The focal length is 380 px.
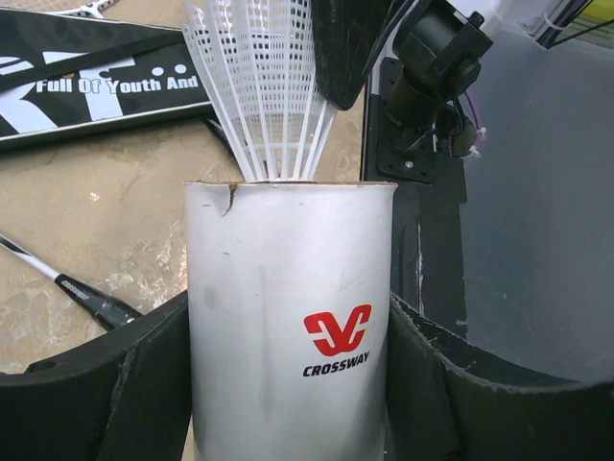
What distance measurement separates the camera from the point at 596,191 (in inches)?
19.60

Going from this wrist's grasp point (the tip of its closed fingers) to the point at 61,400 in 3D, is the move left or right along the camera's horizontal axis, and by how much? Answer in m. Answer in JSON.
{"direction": "left", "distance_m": 0.031}

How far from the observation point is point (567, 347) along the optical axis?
1.260ft

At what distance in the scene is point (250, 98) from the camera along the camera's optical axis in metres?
0.11

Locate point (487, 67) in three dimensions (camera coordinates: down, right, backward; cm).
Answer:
(-25.3, 26.7, -56.5)

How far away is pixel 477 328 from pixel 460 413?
1.125 feet

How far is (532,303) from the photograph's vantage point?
39.8 cm

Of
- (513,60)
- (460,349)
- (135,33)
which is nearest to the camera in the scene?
(460,349)

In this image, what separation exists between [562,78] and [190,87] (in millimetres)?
578

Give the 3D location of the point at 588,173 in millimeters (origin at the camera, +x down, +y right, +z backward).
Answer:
(-83, 380, -510)

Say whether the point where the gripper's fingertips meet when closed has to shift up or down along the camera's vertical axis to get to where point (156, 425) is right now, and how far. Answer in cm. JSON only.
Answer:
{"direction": "down", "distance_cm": 2.4}

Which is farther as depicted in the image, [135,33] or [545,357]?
[135,33]

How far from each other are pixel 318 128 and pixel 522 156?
1.566 feet

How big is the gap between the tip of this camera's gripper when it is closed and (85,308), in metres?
0.23

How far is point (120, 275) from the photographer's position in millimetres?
327

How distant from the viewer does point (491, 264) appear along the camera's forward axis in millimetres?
408

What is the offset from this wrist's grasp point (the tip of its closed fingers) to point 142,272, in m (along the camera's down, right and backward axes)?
(0.010, -0.144, -0.183)

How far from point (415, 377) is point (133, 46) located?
458mm

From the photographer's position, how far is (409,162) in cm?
44.2

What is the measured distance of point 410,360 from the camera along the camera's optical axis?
9.4 cm

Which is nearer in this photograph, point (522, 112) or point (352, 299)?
point (352, 299)

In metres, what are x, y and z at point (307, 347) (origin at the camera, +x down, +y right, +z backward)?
(0.028, -0.001, -0.091)

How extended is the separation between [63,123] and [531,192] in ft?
1.73

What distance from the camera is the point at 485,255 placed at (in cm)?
41.2

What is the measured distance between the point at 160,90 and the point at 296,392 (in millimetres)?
388

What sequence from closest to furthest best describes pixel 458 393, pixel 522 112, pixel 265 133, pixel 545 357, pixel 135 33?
1. pixel 458 393
2. pixel 265 133
3. pixel 545 357
4. pixel 135 33
5. pixel 522 112

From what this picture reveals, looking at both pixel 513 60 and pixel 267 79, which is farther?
pixel 513 60
